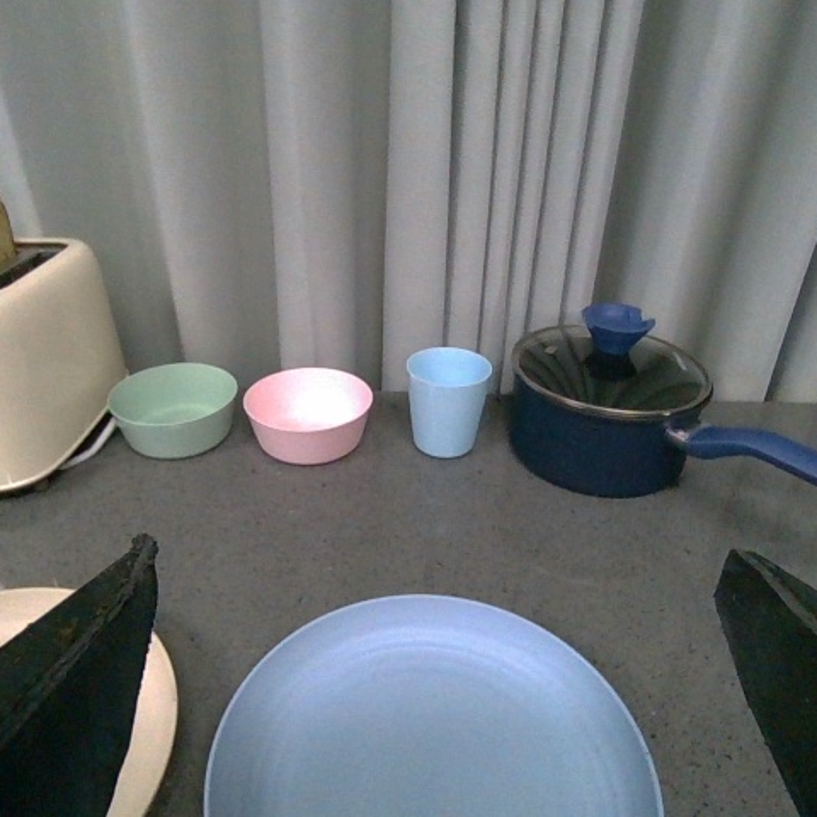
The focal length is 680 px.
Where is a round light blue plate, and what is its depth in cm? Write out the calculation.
Position in the image: (428, 715)
Endpoints: (228, 705), (625, 705)
Size in pixels = 625 - 228 = 397 px
Physical size ≈ 21.1 cm
Depth = focal length · physical size / size in pixels = 680 · 21.1 / 397 = 36.1 cm
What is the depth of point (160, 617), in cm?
44.7
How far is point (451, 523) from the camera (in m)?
0.532
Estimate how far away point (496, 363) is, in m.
0.689
